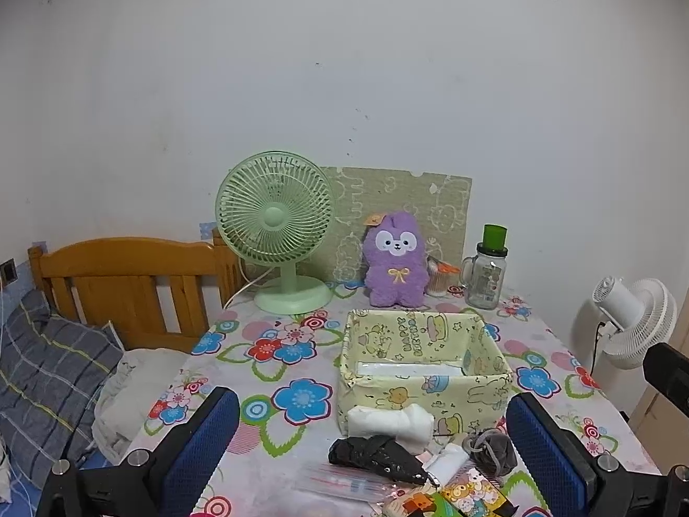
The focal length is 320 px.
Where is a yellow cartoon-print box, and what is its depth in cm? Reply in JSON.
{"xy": [444, 363], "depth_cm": 49.3}
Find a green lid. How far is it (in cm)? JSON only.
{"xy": [493, 233], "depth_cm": 65.3}
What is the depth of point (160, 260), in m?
0.74
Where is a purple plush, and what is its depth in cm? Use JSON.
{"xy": [395, 247], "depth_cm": 69.6}
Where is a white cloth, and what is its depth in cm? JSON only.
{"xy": [142, 375], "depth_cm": 54.0}
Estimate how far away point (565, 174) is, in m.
0.72
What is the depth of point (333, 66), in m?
0.60
